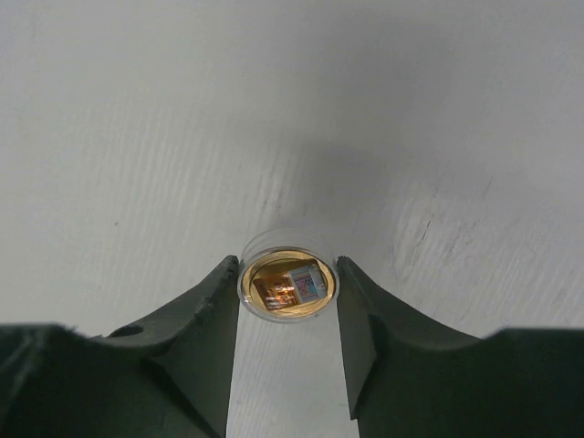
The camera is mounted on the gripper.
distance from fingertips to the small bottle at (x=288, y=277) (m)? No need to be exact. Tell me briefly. Looks like 0.02 m.
